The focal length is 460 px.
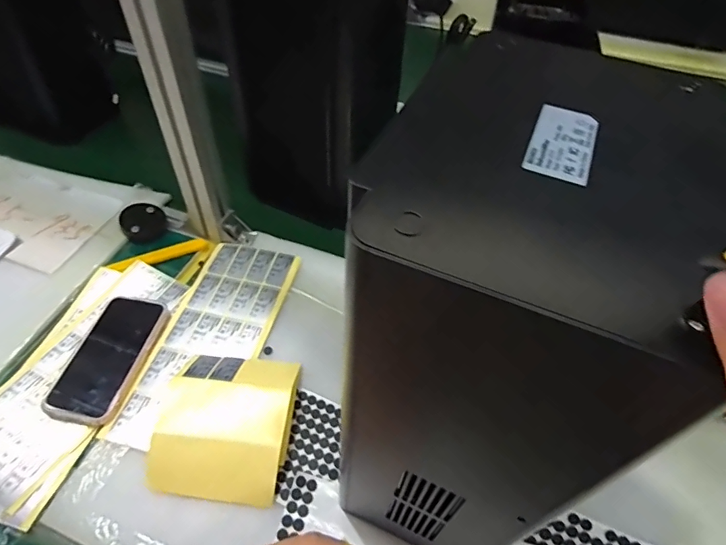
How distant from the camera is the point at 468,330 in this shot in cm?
42.5

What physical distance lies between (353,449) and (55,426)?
305 millimetres

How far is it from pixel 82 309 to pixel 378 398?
38.2 cm

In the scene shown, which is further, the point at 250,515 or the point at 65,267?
the point at 65,267

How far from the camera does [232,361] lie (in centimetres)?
50.3

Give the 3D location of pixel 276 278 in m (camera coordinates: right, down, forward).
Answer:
(-0.112, 0.007, 0.591)

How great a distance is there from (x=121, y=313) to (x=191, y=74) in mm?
286

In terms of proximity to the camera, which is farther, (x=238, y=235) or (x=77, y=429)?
(x=238, y=235)

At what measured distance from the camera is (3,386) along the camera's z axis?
1.599 ft

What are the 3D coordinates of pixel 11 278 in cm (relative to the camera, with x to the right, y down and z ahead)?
(-43.9, 0.7, 56.9)

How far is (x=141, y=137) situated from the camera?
0.835 meters

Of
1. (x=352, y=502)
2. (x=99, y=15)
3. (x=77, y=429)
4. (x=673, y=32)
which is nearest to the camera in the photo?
(x=352, y=502)

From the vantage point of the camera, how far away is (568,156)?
0.191 meters

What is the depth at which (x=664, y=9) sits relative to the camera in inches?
45.42

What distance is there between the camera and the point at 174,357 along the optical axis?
1.688ft

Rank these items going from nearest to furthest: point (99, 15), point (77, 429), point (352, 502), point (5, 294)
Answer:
point (352, 502)
point (77, 429)
point (5, 294)
point (99, 15)

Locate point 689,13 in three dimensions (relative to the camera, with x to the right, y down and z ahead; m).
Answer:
(0.800, -0.635, 1.128)

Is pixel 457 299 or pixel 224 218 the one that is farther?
pixel 224 218

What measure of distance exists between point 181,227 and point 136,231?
0.059 m

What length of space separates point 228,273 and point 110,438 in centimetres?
22.6

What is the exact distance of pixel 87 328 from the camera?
53.6cm

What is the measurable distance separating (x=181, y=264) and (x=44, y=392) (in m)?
0.209

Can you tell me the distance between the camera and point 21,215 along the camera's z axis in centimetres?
64.9
